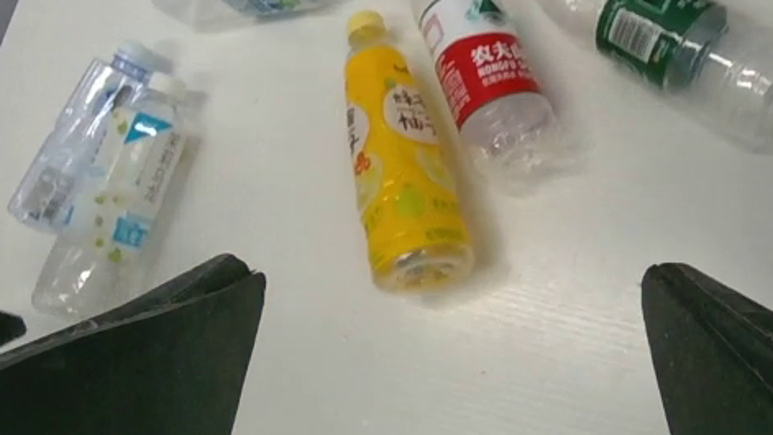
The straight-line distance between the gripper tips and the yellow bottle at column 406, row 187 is 12 inches.
